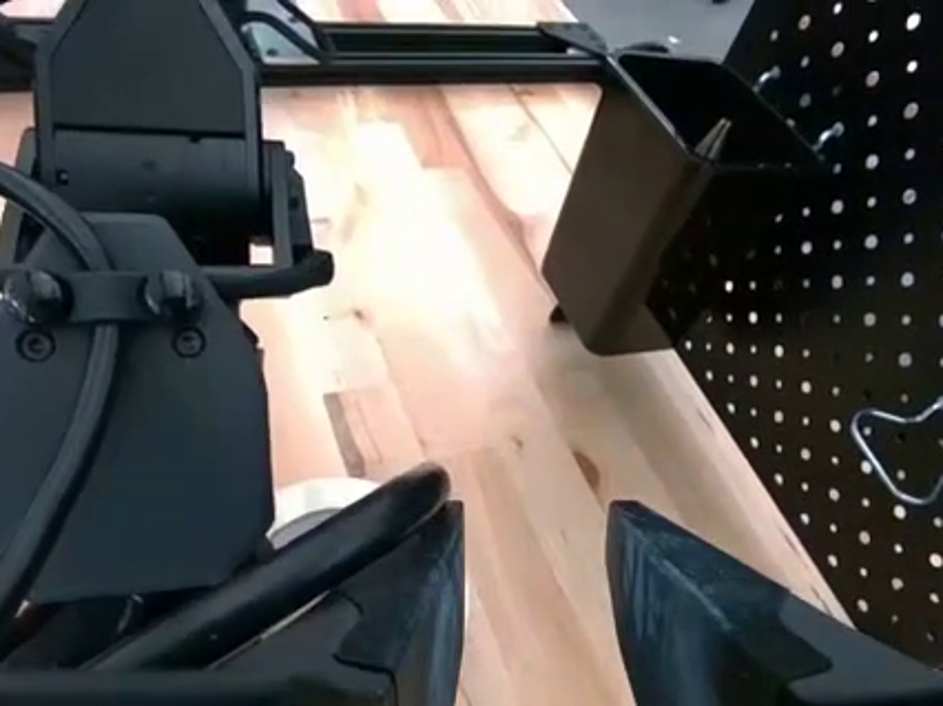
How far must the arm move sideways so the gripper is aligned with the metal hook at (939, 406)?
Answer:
right: 19.4 cm
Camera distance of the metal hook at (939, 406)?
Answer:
~30.7 cm
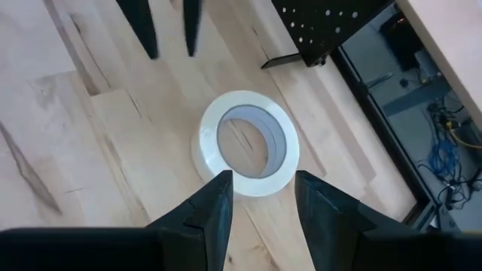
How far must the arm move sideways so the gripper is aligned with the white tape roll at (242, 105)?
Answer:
left: 1.2 cm
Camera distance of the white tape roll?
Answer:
~26.1 cm
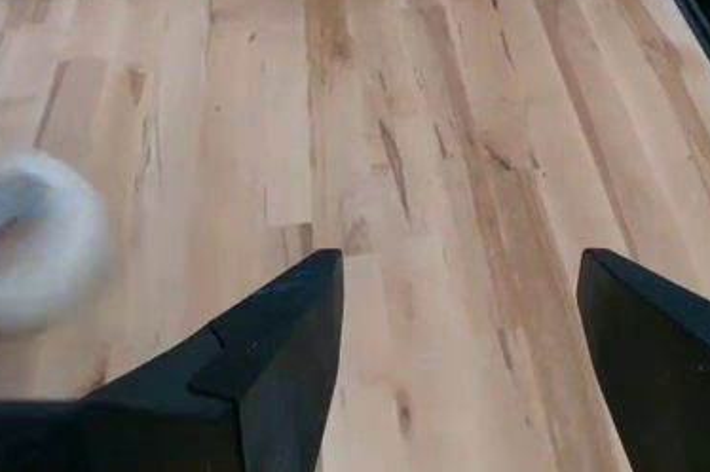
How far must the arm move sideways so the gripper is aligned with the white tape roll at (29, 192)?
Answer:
left: 29.3 cm
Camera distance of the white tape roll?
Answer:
~44.4 cm
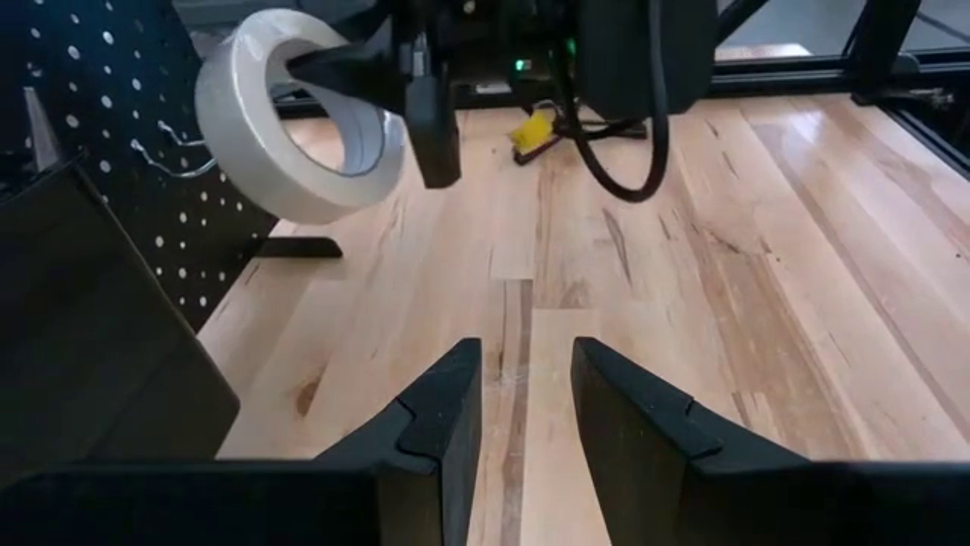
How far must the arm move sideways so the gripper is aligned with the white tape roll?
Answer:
left: 10.0 cm
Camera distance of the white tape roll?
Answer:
~24.7 cm
